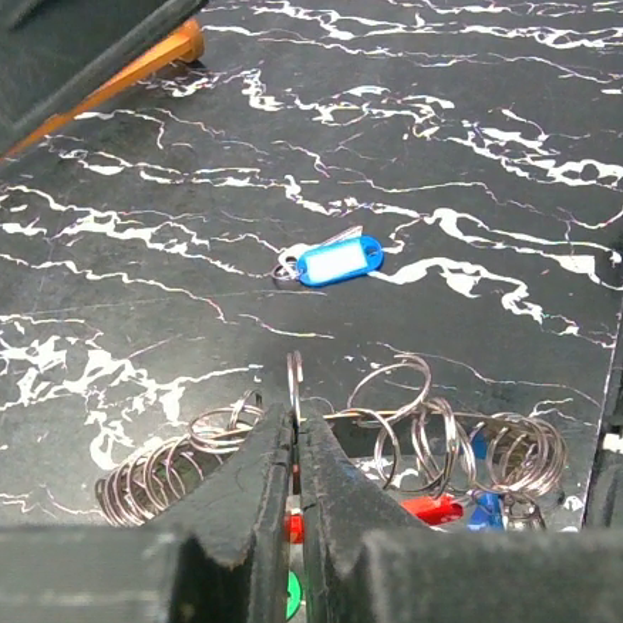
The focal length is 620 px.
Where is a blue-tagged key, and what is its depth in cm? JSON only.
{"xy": [343, 261], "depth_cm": 33.8}
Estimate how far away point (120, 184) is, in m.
0.417
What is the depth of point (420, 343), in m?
0.304
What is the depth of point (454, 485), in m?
0.259
